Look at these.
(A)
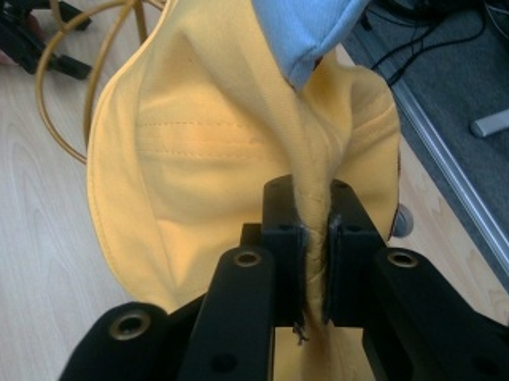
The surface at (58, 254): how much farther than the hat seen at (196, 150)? 24.0 cm
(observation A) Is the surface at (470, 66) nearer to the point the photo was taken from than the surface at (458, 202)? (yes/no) no
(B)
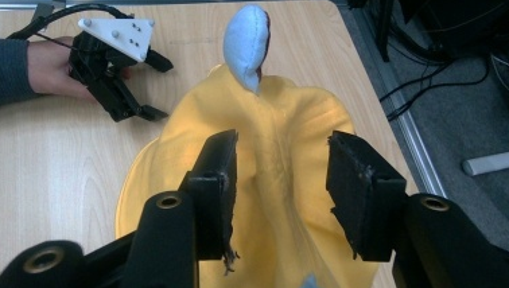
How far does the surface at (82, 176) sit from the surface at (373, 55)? 138.0 cm
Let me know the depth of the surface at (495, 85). 152.5 cm
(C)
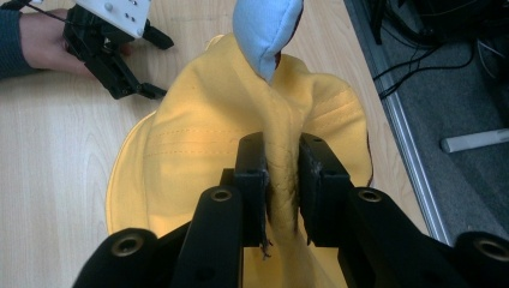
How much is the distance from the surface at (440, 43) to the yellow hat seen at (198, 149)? 175.0 cm
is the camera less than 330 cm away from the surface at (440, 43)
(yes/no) yes
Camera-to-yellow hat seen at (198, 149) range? 13.5 cm
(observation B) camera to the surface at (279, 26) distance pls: 53.4 cm
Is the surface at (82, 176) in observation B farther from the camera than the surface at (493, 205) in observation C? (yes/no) no
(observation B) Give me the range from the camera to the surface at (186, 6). 51.1 cm
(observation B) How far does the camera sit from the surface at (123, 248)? 6.5 cm
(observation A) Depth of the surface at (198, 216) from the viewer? 14.2 cm
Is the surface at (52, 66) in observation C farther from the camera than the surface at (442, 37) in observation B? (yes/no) no
